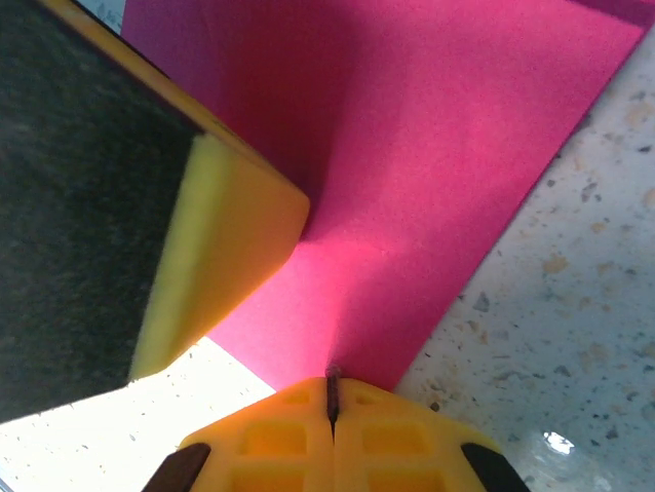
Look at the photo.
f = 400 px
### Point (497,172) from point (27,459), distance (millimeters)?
230 millimeters.

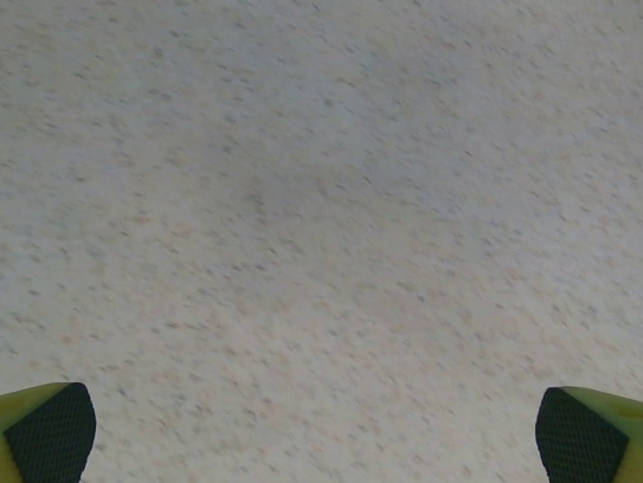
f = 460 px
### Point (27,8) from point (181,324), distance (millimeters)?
196 millimeters.

